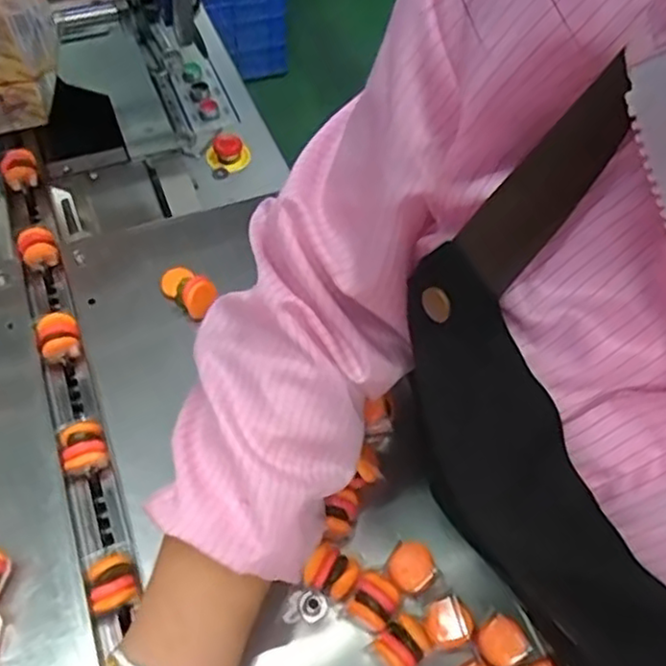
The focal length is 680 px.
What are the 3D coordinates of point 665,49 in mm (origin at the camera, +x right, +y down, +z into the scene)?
(84, -71, 170)

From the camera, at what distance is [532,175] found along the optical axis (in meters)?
0.236

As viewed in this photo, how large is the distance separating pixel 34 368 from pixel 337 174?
24.27 inches

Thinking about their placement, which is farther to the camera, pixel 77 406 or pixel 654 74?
pixel 77 406

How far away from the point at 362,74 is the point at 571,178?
89.78 inches

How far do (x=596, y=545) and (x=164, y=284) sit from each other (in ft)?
1.356

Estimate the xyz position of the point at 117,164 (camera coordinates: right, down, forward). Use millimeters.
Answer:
(-217, -169, 681)

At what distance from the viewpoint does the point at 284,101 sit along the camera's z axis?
6.699ft

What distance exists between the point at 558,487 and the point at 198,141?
0.783m

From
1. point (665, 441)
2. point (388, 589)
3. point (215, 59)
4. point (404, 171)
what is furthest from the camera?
point (215, 59)

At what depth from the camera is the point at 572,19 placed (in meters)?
0.210

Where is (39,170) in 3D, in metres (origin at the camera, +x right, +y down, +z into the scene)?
(-0.281, -0.156, 0.650)

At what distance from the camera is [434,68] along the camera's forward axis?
269mm

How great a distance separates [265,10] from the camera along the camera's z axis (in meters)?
1.689

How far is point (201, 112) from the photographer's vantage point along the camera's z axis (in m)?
0.950

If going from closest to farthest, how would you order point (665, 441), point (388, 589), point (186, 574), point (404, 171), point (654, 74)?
1. point (654, 74)
2. point (665, 441)
3. point (404, 171)
4. point (186, 574)
5. point (388, 589)

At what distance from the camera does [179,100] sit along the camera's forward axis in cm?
97.1

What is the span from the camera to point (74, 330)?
547 millimetres

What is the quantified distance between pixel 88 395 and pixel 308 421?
290mm

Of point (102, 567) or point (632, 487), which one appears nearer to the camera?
point (632, 487)

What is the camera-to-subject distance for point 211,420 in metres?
0.377

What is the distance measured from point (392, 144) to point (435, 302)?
68mm

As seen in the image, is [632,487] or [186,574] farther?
[186,574]
